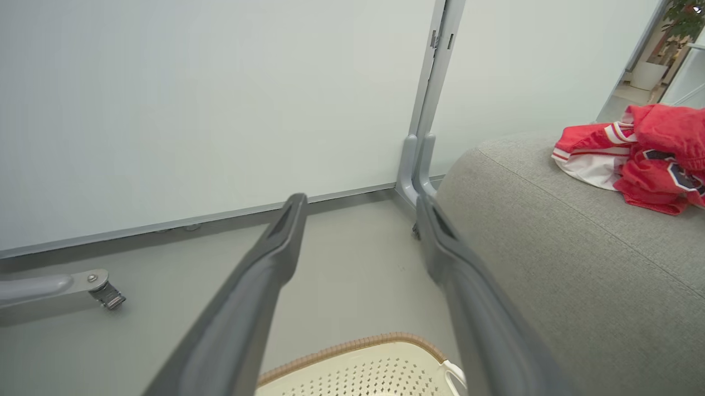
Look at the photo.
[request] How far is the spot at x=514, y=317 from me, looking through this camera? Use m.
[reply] 0.062 m
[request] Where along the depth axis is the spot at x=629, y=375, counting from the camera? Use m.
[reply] 0.299 m
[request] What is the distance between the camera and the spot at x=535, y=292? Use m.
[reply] 0.396 m
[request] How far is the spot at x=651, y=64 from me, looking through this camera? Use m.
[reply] 3.187 m
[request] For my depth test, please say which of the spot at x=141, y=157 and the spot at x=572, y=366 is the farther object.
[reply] the spot at x=141, y=157
